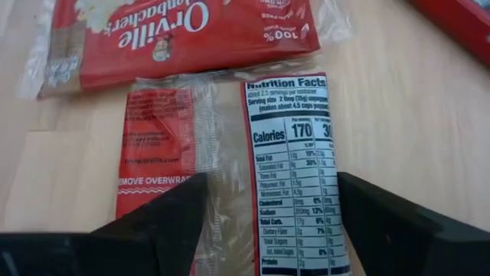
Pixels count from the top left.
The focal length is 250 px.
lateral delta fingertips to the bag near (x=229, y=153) 18 mm left
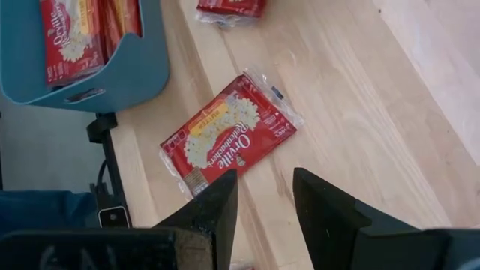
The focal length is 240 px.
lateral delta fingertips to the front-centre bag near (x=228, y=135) 28 mm left
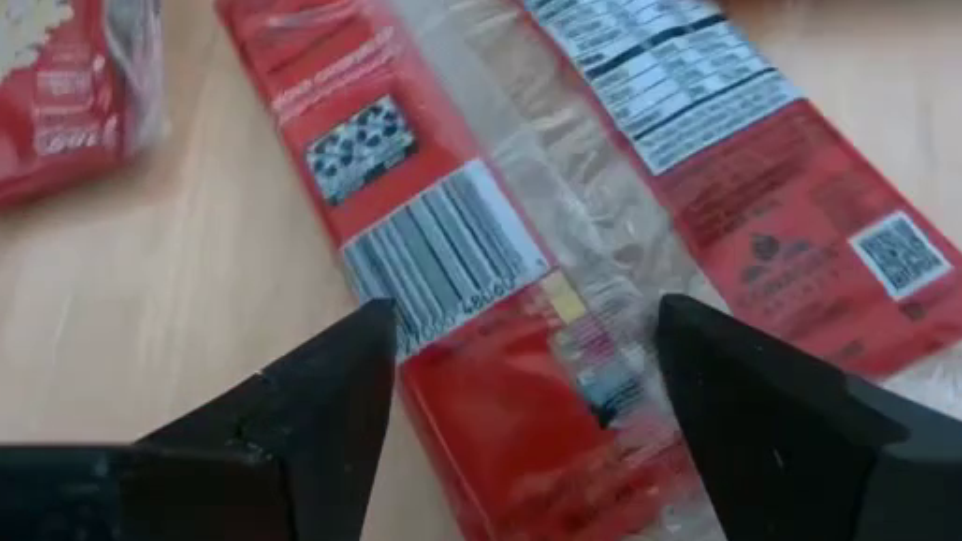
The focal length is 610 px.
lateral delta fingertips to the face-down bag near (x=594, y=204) 14 mm right
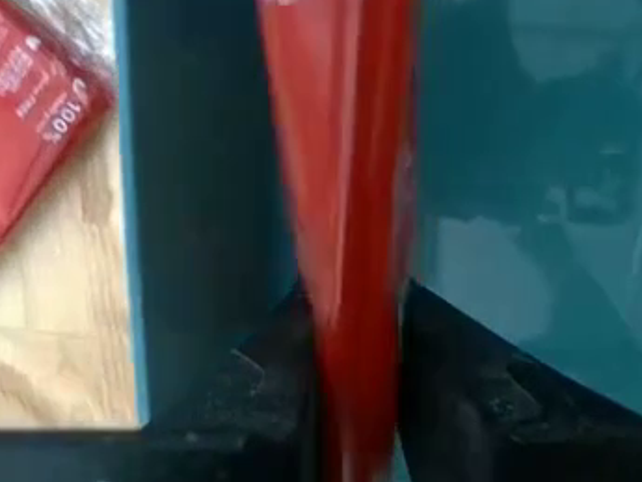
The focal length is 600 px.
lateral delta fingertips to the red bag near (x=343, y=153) 5 mm left
